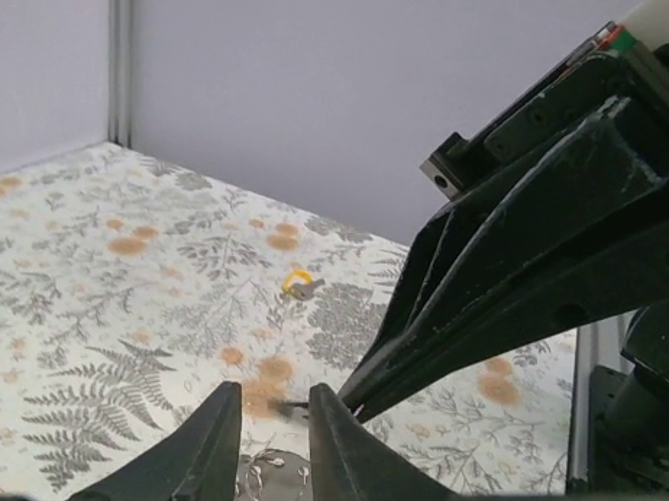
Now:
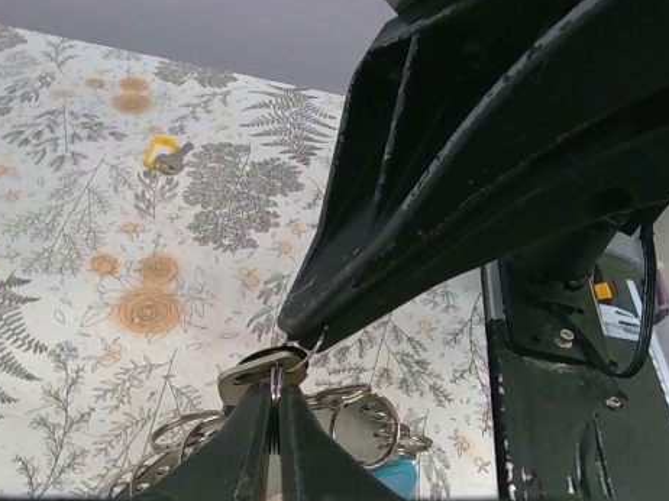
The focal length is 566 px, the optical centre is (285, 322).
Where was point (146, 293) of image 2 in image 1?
[261, 385]
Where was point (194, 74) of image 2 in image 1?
[337, 229]
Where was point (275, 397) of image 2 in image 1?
on the gripper
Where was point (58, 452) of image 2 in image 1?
hidden
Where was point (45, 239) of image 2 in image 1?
[191, 328]
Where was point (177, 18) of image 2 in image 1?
[332, 186]
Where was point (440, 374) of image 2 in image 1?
out of view
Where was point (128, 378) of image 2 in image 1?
hidden
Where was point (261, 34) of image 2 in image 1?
[399, 207]
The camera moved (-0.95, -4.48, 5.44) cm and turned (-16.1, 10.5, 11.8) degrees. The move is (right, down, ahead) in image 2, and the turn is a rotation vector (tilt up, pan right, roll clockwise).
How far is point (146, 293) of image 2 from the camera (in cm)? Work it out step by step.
In image 1: (261, 385)
Lens distortion: small
Corrected for the turn = (261, 385) rotated by (16.1, -10.5, -11.8) degrees = (152, 240)
Disparity in y = 240 - 293 = -53 px
Pixels from centre = 240 - 322 = -82 px
Depth = (focal length · move down - pixels from centre · move ahead) / disparity = (566 · (-4.48) - (-82) · 5.44) / (-53) = (-2535.68 - (-446.08)) / (-53) = -2089.6 / (-53) = 39.4 cm
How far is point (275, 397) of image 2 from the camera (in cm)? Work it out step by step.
In image 1: it moves with the camera, so can't triangulate
Depth ≈ 13.4 cm
